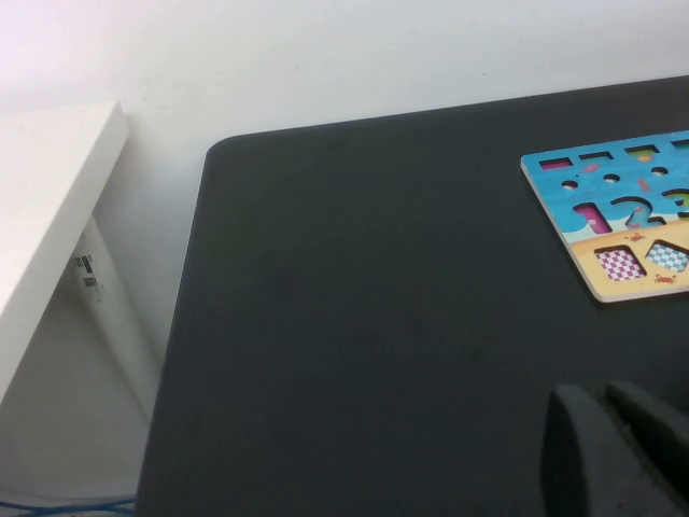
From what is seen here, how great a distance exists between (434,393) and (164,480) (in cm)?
15.9

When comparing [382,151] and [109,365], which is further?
[109,365]

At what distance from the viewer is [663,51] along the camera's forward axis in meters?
0.636

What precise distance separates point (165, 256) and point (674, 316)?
1.790ft

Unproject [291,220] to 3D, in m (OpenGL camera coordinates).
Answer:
(-0.037, 0.038, -0.520)

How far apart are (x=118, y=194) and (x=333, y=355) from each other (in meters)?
0.391

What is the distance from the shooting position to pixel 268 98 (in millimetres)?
636

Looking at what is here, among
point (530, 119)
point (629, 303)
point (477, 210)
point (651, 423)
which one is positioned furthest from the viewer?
point (530, 119)

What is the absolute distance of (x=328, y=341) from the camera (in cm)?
42.0

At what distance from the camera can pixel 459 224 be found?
498 mm

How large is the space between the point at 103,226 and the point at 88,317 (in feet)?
0.439

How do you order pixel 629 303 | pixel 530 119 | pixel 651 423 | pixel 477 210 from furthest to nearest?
1. pixel 530 119
2. pixel 477 210
3. pixel 629 303
4. pixel 651 423

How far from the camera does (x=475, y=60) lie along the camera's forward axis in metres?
0.626

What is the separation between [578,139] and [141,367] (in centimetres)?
57.8

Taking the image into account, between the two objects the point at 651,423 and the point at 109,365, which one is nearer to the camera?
the point at 651,423

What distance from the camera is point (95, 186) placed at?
0.566 meters

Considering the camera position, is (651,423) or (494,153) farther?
(494,153)

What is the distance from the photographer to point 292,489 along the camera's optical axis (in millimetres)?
347

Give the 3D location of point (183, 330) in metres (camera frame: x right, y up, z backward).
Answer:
(-0.103, -0.042, -0.436)

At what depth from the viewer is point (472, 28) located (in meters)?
0.605

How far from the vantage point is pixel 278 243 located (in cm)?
49.9

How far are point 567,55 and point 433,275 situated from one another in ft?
1.022

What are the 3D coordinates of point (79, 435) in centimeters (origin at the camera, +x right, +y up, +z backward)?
(-37.4, -24.4, -95.1)
